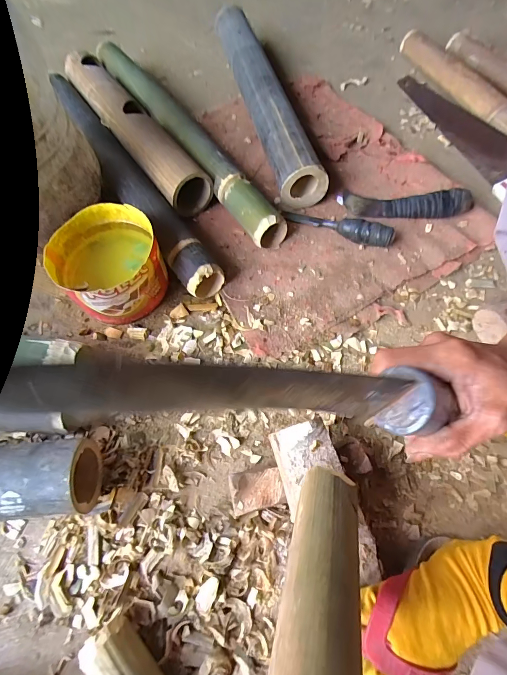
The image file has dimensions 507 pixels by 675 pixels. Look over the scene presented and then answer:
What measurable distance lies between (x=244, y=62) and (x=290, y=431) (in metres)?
0.754

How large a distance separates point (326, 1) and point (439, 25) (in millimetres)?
309

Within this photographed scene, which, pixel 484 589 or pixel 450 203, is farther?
pixel 450 203

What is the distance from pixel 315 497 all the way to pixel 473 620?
0.539 feet

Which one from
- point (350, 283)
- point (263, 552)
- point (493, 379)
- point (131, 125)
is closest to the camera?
point (493, 379)

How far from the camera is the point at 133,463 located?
43.8cm

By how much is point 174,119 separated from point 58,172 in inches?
10.57

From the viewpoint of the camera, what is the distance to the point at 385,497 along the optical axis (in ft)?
1.412

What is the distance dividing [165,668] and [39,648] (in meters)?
0.133

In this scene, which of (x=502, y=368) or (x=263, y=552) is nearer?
(x=502, y=368)

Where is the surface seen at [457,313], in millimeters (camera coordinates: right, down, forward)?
(311, -37, 541)

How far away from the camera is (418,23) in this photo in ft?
3.123

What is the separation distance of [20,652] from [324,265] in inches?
23.86

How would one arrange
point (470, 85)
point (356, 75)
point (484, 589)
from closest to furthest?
point (484, 589), point (470, 85), point (356, 75)

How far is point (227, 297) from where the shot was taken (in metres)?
0.552

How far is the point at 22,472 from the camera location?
1.176 ft

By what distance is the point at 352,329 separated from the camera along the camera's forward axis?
1.732 ft

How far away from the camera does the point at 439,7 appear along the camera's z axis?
956 mm

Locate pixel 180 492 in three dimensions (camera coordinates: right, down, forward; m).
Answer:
(-0.090, 0.189, 0.434)

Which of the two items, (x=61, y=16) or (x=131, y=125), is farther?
(x=61, y=16)

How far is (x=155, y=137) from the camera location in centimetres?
61.4

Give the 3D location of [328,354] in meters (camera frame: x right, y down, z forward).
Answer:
(0.110, 0.024, 0.517)

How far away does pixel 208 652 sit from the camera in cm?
36.1
